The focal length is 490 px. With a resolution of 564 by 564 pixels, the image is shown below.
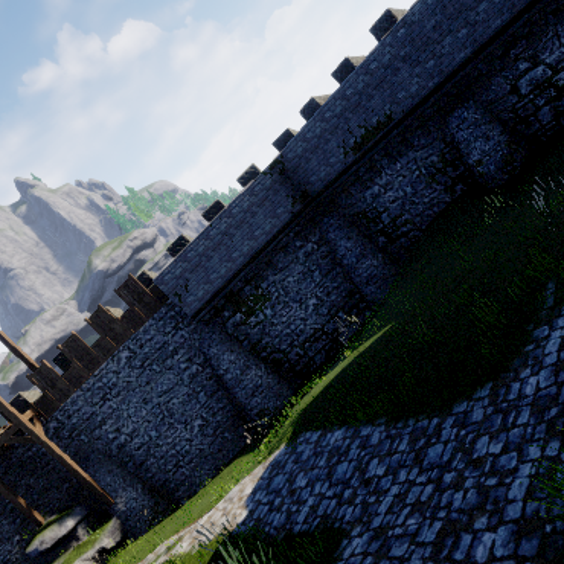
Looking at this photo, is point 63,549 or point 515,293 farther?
point 63,549

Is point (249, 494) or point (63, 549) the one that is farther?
point (63, 549)

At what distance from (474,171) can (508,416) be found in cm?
1215

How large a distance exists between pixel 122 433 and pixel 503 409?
864 inches

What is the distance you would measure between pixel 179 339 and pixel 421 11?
1819cm

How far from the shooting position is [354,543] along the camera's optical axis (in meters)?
8.45

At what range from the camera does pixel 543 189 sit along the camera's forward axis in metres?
13.8

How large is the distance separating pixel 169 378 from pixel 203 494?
6098mm

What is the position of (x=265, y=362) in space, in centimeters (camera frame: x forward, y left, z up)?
(2527, 72, -388)

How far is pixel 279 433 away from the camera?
15.8 metres

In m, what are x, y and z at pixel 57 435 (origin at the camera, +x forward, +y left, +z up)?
(25.96, 11.04, -7.39)

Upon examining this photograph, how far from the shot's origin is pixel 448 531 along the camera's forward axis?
6.88 meters

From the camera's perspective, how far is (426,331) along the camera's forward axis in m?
11.7

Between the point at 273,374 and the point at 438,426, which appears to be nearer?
the point at 438,426

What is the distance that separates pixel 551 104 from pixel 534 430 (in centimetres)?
1300

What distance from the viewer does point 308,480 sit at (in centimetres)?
1173

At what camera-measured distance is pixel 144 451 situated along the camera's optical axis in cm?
2612

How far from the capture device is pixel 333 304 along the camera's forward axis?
2470 centimetres

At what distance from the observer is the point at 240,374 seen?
24.1 metres

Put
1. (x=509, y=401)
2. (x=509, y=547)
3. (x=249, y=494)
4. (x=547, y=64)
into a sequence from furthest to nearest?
1. (x=547, y=64)
2. (x=249, y=494)
3. (x=509, y=401)
4. (x=509, y=547)

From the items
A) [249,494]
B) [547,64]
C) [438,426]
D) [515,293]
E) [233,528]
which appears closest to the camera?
[438,426]

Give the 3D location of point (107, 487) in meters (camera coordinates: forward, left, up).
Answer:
(25.46, 8.33, -9.72)

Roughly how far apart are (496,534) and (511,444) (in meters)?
1.46
